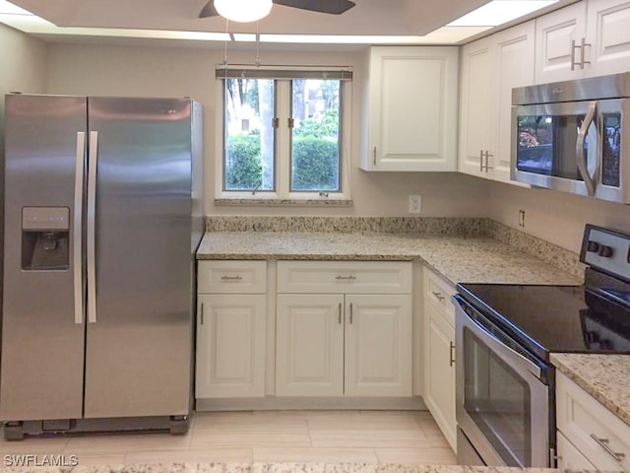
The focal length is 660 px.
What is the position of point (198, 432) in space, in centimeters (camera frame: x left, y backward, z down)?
(58, -331, 98)

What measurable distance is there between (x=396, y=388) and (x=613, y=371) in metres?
1.88

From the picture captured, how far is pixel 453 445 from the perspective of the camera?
286 cm

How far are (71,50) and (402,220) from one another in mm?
2213

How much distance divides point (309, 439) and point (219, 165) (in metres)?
1.74

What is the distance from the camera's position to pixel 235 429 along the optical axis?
11.0 feet

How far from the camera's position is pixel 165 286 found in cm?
320

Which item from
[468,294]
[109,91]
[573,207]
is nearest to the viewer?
[468,294]

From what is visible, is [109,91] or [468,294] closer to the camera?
[468,294]

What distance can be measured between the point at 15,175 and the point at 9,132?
20 centimetres

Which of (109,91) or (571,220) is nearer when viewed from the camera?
(571,220)

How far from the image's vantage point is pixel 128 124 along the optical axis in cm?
311

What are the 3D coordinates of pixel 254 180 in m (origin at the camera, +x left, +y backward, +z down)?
(0.38, -4.12, -0.35)

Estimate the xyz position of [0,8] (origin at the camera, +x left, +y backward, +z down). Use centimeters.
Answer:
(145, -305, -105)

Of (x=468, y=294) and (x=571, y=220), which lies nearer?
(x=468, y=294)

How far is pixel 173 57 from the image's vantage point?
3926mm

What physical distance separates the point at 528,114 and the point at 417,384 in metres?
1.59

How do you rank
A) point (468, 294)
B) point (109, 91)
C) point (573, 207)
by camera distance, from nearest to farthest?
point (468, 294)
point (573, 207)
point (109, 91)

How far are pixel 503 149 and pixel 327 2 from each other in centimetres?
133

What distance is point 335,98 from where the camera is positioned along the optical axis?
4.11 meters

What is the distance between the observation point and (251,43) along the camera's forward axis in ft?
12.4

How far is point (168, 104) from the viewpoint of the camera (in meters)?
3.12

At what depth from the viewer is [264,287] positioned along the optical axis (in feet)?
11.3
